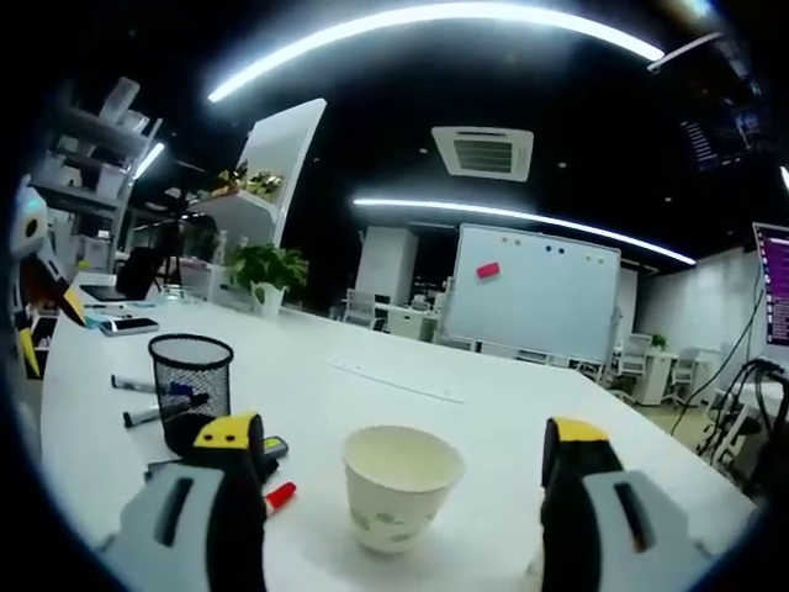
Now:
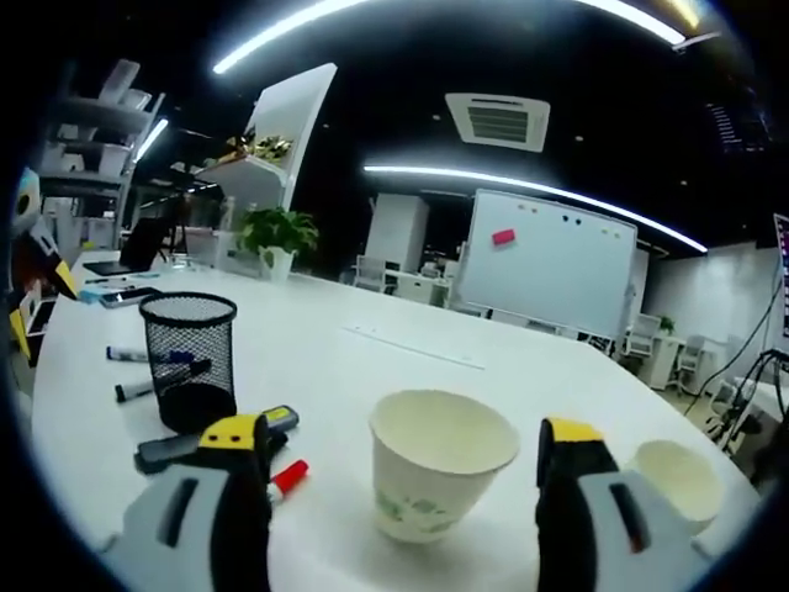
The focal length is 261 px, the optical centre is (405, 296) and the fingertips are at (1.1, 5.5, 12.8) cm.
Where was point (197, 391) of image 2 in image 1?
[198, 421]
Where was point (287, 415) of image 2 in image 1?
[278, 444]
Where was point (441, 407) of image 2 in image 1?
[405, 441]
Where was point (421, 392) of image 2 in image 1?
[388, 428]
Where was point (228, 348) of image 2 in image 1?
[226, 386]
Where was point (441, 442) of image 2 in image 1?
[399, 468]
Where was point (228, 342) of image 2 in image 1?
[226, 381]
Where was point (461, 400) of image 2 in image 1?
[422, 435]
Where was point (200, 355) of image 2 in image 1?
[200, 390]
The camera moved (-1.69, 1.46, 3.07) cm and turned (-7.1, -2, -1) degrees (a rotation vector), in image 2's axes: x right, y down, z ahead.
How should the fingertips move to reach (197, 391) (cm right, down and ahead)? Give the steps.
Same point in image 1: (198, 421)
Lens distortion: too large to triangulate
Depth by eye ≈ 13.4 cm
Right of the camera ≈ -15.1 cm
Down from the camera ≈ 6.9 cm
Offset = (right, down, depth) − fingertips = (-15.1, 6.9, 13.4) − (1.1, 5.5, 12.8) = (-16.2, 1.4, 0.6) cm
Would the fingertips close on that exact spot? no
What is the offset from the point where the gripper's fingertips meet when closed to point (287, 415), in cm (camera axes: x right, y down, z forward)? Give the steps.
Same point in image 1: (278, 444)
Lens distortion: too large to triangulate
Depth by eye ≈ 18.7 cm
Right of the camera ≈ -10.0 cm
Down from the camera ≈ 10.0 cm
Offset = (right, down, depth) − fingertips = (-10.0, 10.0, 18.7) − (1.1, 5.5, 12.8) = (-11.1, 4.5, 5.9) cm
Would the fingertips close on that exact spot? no
